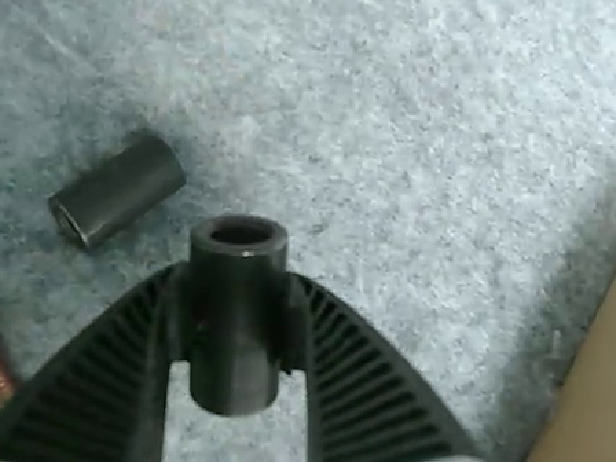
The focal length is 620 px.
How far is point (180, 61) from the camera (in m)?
0.198
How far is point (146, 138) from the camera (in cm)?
17.6
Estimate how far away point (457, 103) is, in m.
0.234
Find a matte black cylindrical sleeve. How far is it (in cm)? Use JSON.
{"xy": [105, 201], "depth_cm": 16.2}
